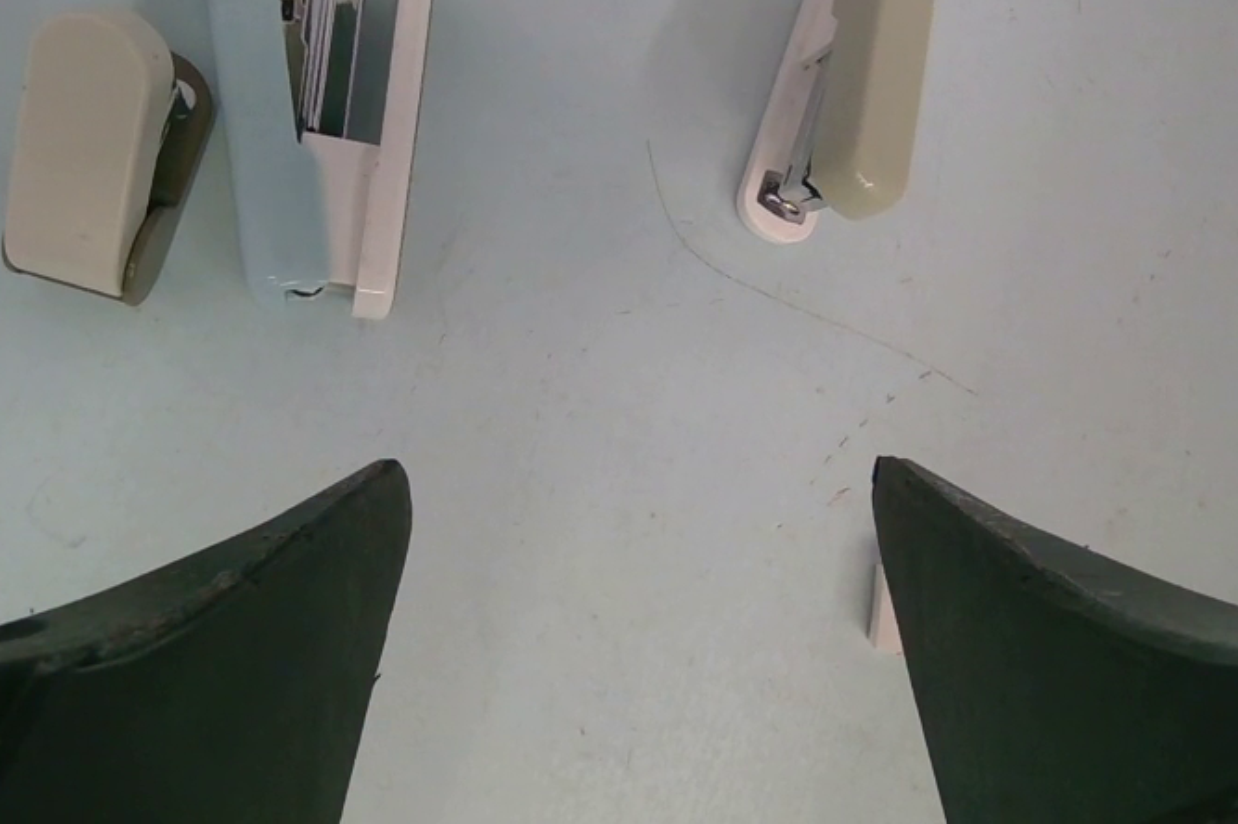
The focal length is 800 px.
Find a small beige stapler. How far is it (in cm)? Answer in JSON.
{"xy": [116, 99], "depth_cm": 16.2}
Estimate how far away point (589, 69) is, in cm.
25.8
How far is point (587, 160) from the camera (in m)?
0.258
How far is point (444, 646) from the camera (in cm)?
23.8
